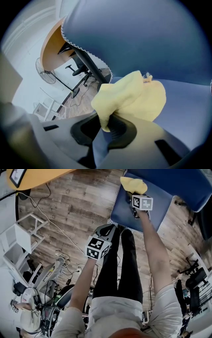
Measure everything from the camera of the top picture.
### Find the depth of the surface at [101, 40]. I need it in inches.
3.2 inches

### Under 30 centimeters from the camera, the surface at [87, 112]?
no

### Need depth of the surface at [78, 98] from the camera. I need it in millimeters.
1092 millimeters

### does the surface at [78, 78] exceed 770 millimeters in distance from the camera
yes

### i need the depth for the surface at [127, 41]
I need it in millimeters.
68 millimeters

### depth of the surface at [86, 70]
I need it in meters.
1.213 meters

